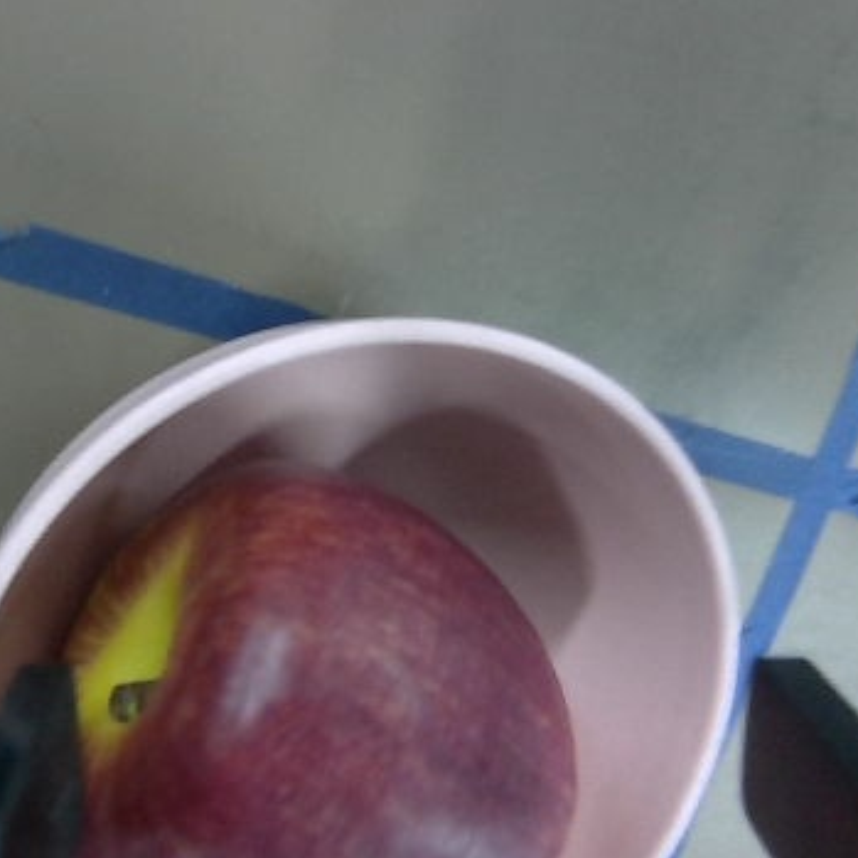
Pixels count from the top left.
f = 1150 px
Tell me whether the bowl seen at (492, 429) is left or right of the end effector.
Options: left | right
right
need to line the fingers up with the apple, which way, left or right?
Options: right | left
left
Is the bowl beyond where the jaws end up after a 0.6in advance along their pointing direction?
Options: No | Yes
Yes
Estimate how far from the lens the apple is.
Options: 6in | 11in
6in
